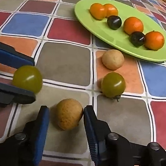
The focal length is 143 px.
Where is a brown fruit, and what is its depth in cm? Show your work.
Location: (69, 114)
Edges: (69, 98), (69, 130)
Size in the image = 130 - 98 = 32 px
Actual size ~ 2.7 cm
Depth = focal length * actual size / size in the image = 143 * 2.7 / 32 = 12.1 cm
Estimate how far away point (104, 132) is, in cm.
8.1
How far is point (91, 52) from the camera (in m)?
0.202
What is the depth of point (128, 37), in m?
0.239
